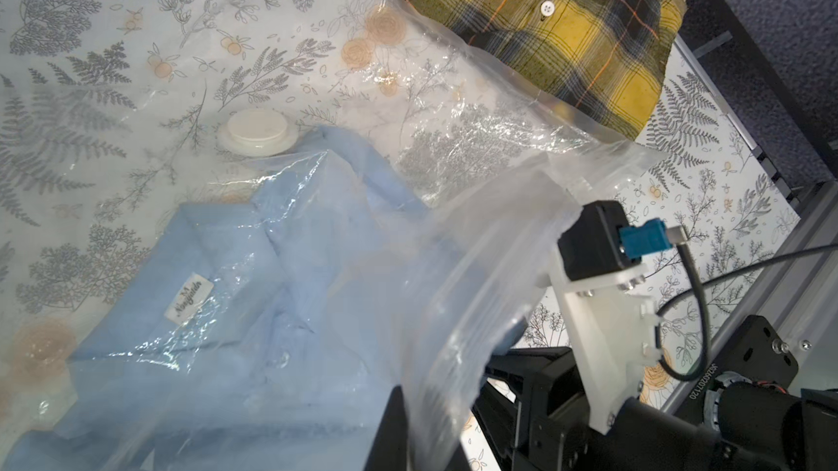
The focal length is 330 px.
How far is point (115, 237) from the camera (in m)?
0.244
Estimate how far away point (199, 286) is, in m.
0.241
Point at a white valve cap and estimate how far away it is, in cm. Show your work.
Position in the image: (257, 130)
Edges: (218, 132), (298, 132)
Apparent span = 298 - 218 = 80 px
True span ~ 6.3 cm
Depth = focal length * true span / apparent span = 330 * 6.3 / 80 = 26.0 cm
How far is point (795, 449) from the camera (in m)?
0.260
